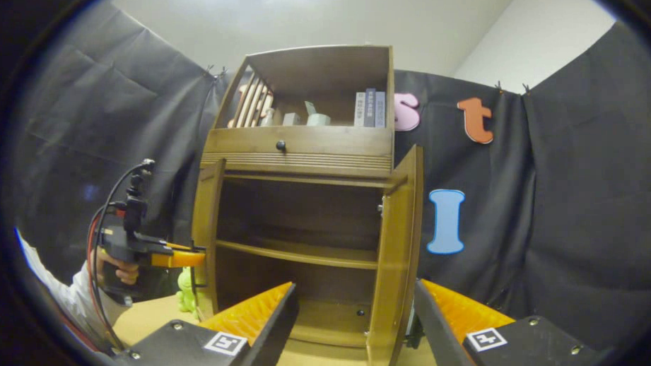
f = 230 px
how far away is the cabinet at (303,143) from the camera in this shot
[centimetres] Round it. about 56 centimetres
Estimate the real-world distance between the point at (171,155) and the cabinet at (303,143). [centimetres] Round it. about 73 centimetres
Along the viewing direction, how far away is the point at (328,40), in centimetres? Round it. about 203 centimetres
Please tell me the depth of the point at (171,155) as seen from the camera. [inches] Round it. about 34 inches
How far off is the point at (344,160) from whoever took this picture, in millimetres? about 532 millimetres
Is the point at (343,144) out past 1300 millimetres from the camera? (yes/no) no
